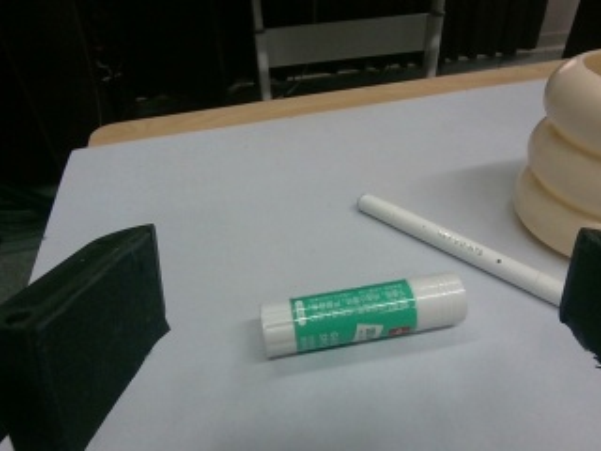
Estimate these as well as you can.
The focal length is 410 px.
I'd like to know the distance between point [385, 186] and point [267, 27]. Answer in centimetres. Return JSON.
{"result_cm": 156.2}
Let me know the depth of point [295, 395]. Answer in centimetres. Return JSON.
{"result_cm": 17.9}
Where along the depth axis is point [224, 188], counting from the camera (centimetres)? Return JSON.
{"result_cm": 31.2}
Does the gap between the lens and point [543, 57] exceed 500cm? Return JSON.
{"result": false}
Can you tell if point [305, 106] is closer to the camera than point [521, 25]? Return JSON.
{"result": true}
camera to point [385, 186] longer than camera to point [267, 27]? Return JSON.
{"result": false}
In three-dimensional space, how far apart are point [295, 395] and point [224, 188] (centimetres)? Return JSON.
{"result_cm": 17.7}
